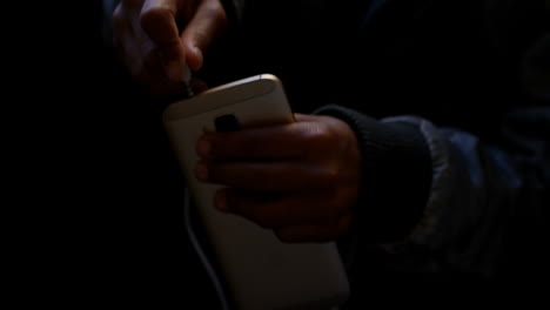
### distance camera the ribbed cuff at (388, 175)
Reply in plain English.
Somewhere near 33.9 centimetres.

